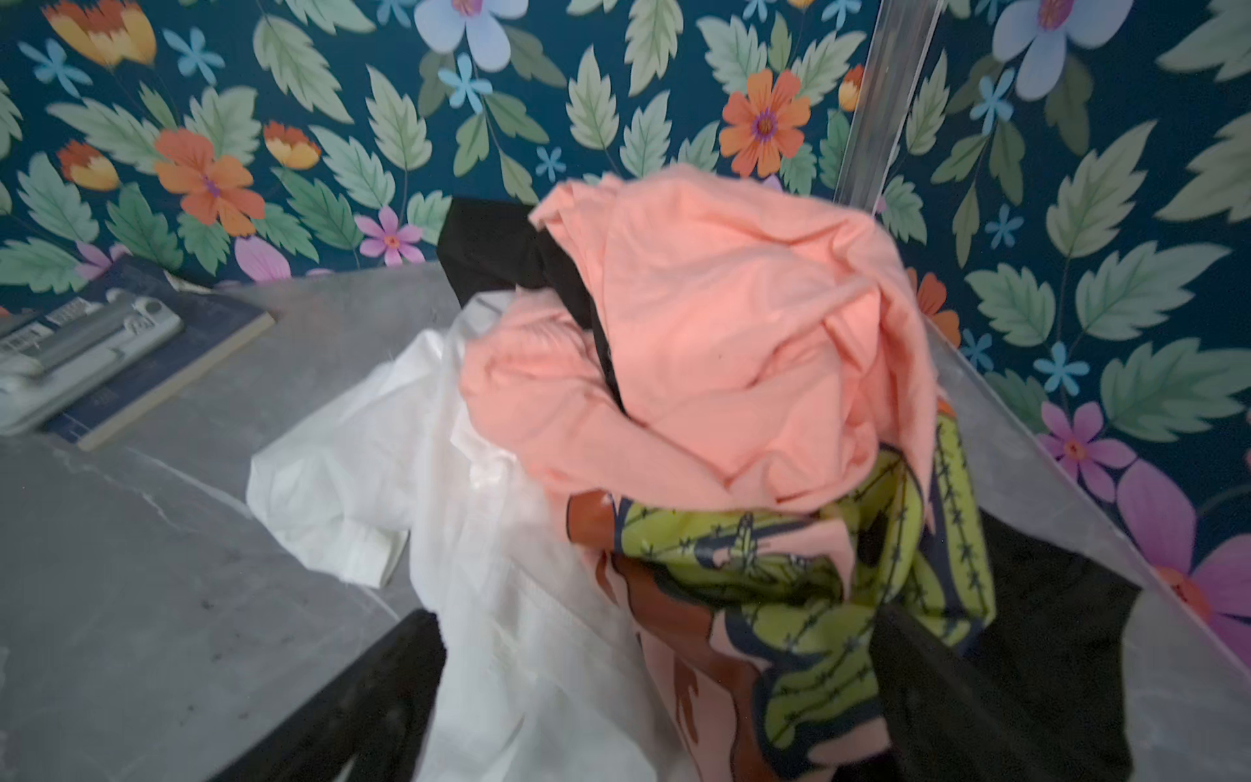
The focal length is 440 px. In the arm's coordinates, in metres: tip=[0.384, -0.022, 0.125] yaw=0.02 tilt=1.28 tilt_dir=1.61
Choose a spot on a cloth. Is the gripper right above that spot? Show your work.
Cloth: pixel (474, 528)
Where the gripper would land: (663, 712)
Error right in the picture ≈ -0.082 m
Error up in the picture ≈ 0.064 m
Picture right, in the arm's axes = (cos(yaw), sin(yaw)) = (cos(0.02), sin(0.02)) = (1.000, 0.020)
Picture up, in the arm's axes = (-sin(yaw), cos(yaw)) = (-0.020, 1.000)
Move = error right · picture right + error up · picture up = -0.082 · (1.000, 0.020) + 0.064 · (-0.020, 1.000) = (-0.083, 0.062) m
New position = tip + move = (0.384, -0.022) + (-0.083, 0.062) = (0.301, 0.040) m
Length of the move = √((-0.083)² + 0.062²) = 0.104 m
Lined up (within 0.02 m)? 0.104 ≥ 0.02, so no
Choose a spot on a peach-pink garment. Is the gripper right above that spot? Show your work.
Peach-pink garment: pixel (732, 339)
Where the gripper would land: (663, 712)
Error right in the picture ≈ 0.032 m
Error up in the picture ≈ 0.103 m
Picture right, in the arm's axes = (cos(yaw), sin(yaw)) = (cos(0.02), sin(0.02)) = (1.000, 0.020)
Picture up, in the arm's axes = (-sin(yaw), cos(yaw)) = (-0.020, 1.000)
Move = error right · picture right + error up · picture up = 0.032 · (1.000, 0.020) + 0.103 · (-0.020, 1.000) = (0.030, 0.104) m
New position = tip + move = (0.384, -0.022) + (0.030, 0.104) = (0.414, 0.082) m
Length of the move = √(0.030² + 0.104²) = 0.108 m
Lined up (within 0.02 m)? 0.108 ≥ 0.02, so no
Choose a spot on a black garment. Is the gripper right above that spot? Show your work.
Black garment: pixel (494, 249)
Where the gripper would land: (663, 712)
Error right in the picture ≈ -0.087 m
Error up in the picture ≈ 0.189 m
Picture right, in the arm's axes = (cos(yaw), sin(yaw)) = (cos(0.02), sin(0.02)) = (1.000, 0.020)
Picture up, in the arm's axes = (-sin(yaw), cos(yaw)) = (-0.020, 1.000)
Move = error right · picture right + error up · picture up = -0.087 · (1.000, 0.020) + 0.189 · (-0.020, 1.000) = (-0.091, 0.187) m
New position = tip + move = (0.384, -0.022) + (-0.091, 0.187) = (0.293, 0.165) m
Length of the move = √((-0.091)² + 0.187²) = 0.208 m
Lined up (within 0.02 m)? 0.208 ≥ 0.02, so no
